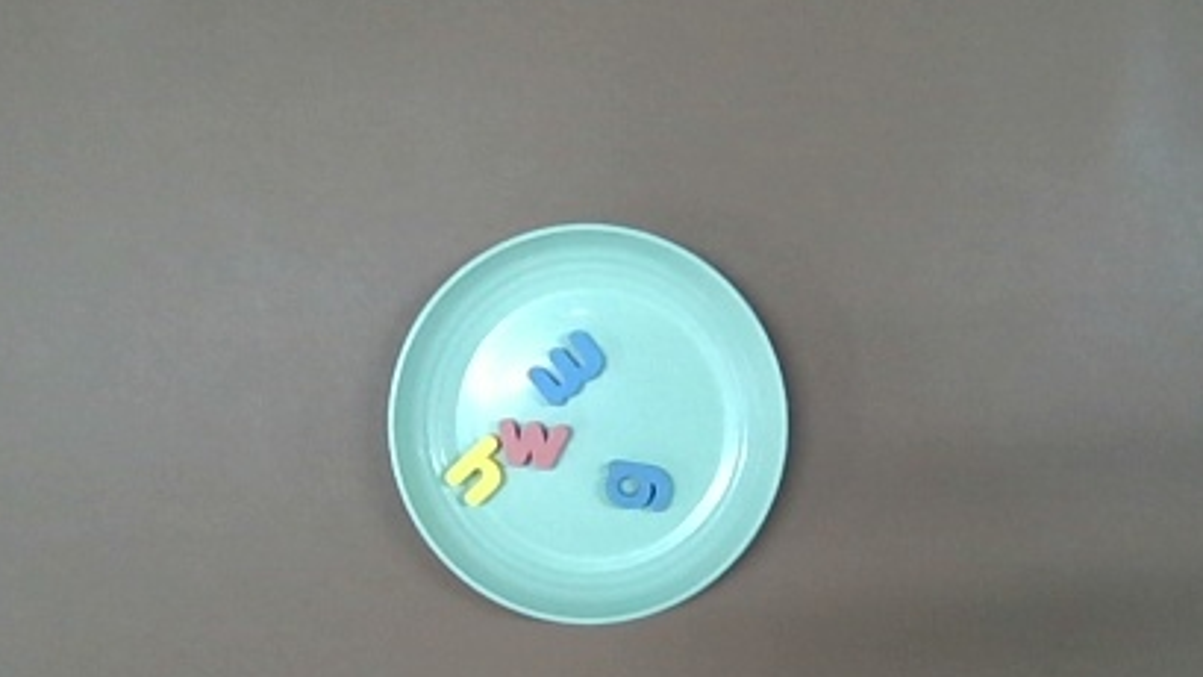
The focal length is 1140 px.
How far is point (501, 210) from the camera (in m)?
0.585
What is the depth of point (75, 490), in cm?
59.8
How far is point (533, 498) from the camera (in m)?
0.592
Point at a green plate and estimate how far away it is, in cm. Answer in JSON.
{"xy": [598, 331], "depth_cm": 58.4}
